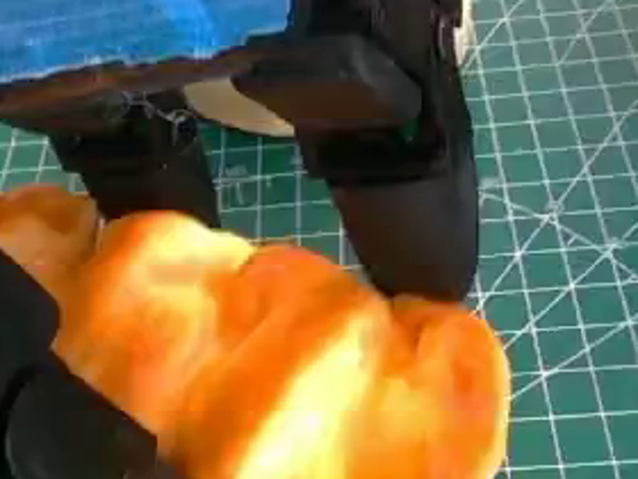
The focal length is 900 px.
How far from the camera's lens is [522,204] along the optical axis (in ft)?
0.675

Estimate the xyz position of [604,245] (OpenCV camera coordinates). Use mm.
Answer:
(62, 1, 197)

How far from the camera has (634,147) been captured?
0.213 meters

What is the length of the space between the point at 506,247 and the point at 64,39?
14.9 cm

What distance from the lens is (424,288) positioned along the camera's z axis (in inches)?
5.60

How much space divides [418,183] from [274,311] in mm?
29

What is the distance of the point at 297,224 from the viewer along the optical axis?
0.685ft

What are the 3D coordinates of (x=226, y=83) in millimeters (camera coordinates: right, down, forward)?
(-22, -37, 209)

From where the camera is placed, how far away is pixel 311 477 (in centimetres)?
13.0

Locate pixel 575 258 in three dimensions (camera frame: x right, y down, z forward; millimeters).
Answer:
(55, 4, 195)

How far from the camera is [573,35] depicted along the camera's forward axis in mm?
238

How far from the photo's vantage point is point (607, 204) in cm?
20.3

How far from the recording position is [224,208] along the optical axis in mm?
214

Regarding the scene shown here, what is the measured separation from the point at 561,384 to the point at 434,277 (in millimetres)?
53

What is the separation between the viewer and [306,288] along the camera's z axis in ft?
0.446
